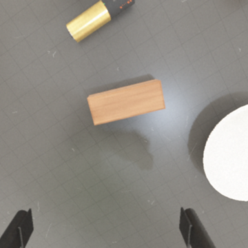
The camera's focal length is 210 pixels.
- For this image, is the battery located at 96,17 less than 20 centimeters away from the camera?
- Yes
- Report the depth value at the block located at 127,102.
- Around 15.5 centimeters
- Camera-to-point 219,117 range?
- Around 18.3 centimeters
- Camera distance of point 87,127?
- Around 17.9 centimeters
- How far away from the viewer does point 0,12 sit?
- Around 15.1 centimeters
- Work out how far point 3,28 is from the camera's viewpoint.
- Around 15.4 centimeters
